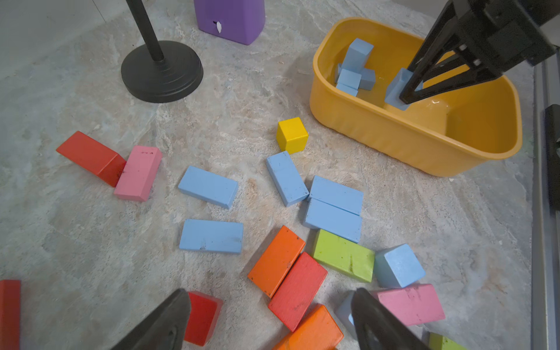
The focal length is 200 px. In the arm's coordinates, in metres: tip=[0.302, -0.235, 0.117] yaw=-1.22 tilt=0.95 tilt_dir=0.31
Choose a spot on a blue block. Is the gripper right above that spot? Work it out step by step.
Blue block: at (394, 92)
Where the gripper would land: (266, 292)
Gap right in the picture ≈ 0.151 m
Gap up in the picture ≈ 0.200 m
Picture right, in the arm's axes = (cos(yaw), sin(yaw)) = (cos(-1.22), sin(-1.22)) = (0.344, -0.939)
Picture up, in the arm's axes = (-sin(yaw), cos(yaw)) = (0.939, 0.344)
Move = gap right × picture right + gap up × picture up = 0.151 × (0.344, -0.939) + 0.200 × (0.939, 0.344) = (0.240, -0.073) m
New position = tip + move = (0.302, -0.235) + (0.240, -0.073) = (0.542, -0.308) m
Distance to move = √(0.240² + (-0.073)²) = 0.251 m
Lined up (within 0.02 m)? 0.251 ≥ 0.02, so no
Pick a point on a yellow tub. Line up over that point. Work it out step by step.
Yellow tub: at (378, 124)
Where the gripper would land: (266, 292)
Gap right in the picture ≈ 0.124 m
Gap up in the picture ≈ 0.157 m
Picture right, in the arm's axes = (cos(yaw), sin(yaw)) = (cos(-1.22), sin(-1.22)) = (0.344, -0.939)
Picture up, in the arm's axes = (-sin(yaw), cos(yaw)) = (0.939, 0.344)
Move = gap right × picture right + gap up × picture up = 0.124 × (0.344, -0.939) + 0.157 × (0.939, 0.344) = (0.190, -0.062) m
New position = tip + move = (0.302, -0.235) + (0.190, -0.062) = (0.492, -0.297) m
Distance to move = √(0.190² + (-0.062)²) = 0.200 m
Lined up before the move (within 0.02 m)? 0.200 ≥ 0.02, so no
